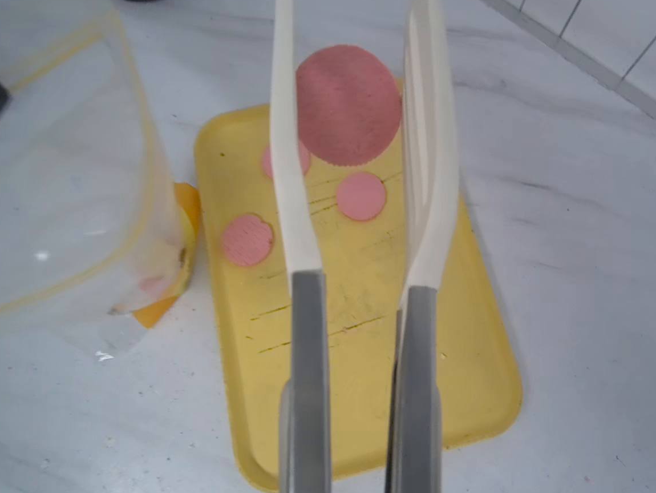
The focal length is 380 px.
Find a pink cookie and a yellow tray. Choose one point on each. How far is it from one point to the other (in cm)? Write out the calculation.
Pink cookie: at (247, 235), depth ≈ 32.5 cm
Yellow tray: at (361, 247), depth ≈ 32.7 cm
Offset in the image plane ≈ 9.7 cm
Depth offset = 32.7 - 32.5 = 0.2 cm
Straight-line distance = √(offset in the image plane² + depth offset²) = √(9.7² + 0.2²) = 9.7 cm
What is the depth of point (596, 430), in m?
0.294
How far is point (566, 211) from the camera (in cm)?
34.1
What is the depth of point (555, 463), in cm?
28.8
